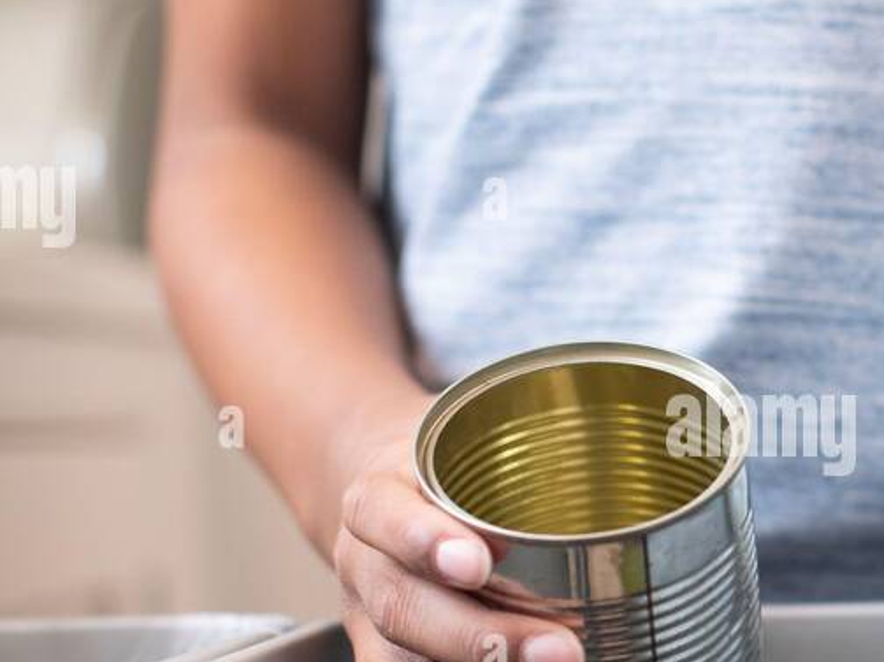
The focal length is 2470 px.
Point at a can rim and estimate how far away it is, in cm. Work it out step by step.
Pixel: (570, 360)
Edge pixels: (413, 450), (749, 417)
Size in the image = √((749 − 413)² + (450 − 417)²) = 338 px
Physical size ≈ 8.0 cm
Distance from the camera = focal length × physical size / size in the image = 2470 × 8.0 / 338 = 58.5 cm
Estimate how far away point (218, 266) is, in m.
0.808
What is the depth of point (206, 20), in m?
0.853
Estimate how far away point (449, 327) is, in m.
0.810
